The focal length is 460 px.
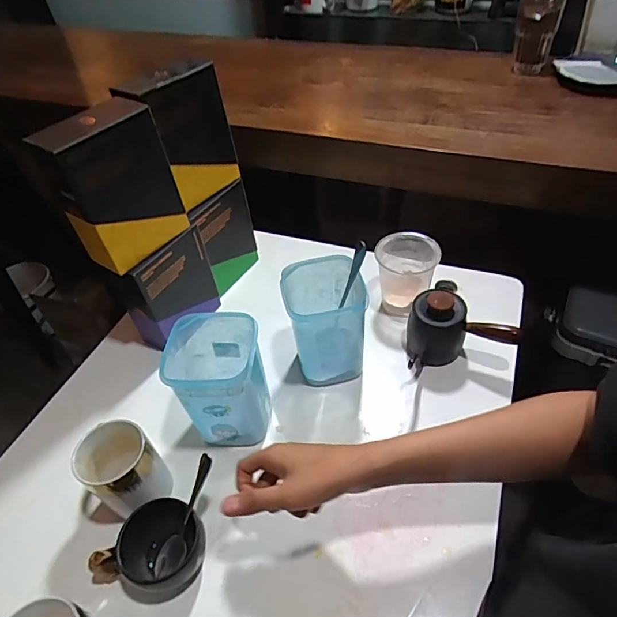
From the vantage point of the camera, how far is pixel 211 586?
1.563ft

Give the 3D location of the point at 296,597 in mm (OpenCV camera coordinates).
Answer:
(-11, 288, 460)

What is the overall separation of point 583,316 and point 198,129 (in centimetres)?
69.3

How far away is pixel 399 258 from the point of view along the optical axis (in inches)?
27.43

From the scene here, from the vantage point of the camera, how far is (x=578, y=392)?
0.409 m

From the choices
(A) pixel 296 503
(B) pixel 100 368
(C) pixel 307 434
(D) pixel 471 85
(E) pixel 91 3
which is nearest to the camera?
(A) pixel 296 503

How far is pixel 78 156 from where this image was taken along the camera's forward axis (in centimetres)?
48.3

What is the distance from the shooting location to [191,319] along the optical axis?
534mm

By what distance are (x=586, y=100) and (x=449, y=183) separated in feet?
0.916

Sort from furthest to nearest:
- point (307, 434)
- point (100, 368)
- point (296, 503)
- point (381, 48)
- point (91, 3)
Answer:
point (91, 3) → point (381, 48) → point (100, 368) → point (307, 434) → point (296, 503)

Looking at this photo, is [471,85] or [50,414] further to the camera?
[471,85]

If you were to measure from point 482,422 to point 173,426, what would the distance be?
0.386 m

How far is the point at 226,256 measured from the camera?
0.776m

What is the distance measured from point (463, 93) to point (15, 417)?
6.842ft

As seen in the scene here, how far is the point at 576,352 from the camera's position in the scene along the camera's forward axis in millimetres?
804

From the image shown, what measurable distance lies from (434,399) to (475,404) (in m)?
0.053

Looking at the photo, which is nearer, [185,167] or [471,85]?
[185,167]

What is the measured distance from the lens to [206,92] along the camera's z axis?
603 millimetres

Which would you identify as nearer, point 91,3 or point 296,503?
point 296,503

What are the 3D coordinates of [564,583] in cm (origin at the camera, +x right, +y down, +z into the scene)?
(18.2, 19.6, 31.9)

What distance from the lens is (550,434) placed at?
39.0 cm

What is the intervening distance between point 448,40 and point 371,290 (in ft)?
2.072

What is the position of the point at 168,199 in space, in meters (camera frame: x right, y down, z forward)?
(-0.173, -0.135, 0.583)
